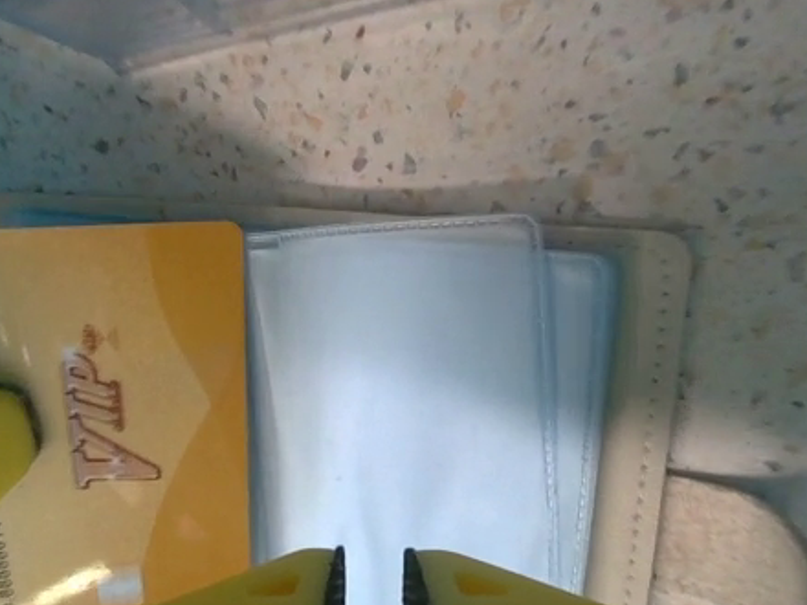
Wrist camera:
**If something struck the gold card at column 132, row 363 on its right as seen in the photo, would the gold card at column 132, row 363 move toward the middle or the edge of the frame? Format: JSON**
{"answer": "the edge"}

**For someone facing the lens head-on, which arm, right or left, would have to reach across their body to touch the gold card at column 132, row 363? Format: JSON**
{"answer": "left"}

